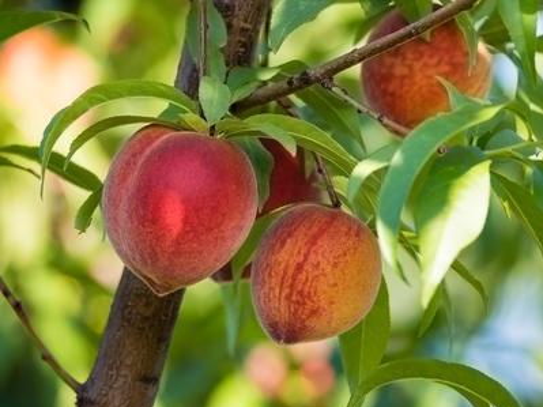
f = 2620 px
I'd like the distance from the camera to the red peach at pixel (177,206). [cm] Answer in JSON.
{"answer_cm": 115.4}
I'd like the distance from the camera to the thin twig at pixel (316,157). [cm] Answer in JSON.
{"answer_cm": 122.2}
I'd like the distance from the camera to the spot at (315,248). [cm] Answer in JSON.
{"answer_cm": 117.5}
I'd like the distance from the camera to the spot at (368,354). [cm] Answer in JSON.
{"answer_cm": 128.5}
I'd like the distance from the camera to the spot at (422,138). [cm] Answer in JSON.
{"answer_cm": 105.0}
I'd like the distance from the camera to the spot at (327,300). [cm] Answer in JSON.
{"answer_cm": 118.5}
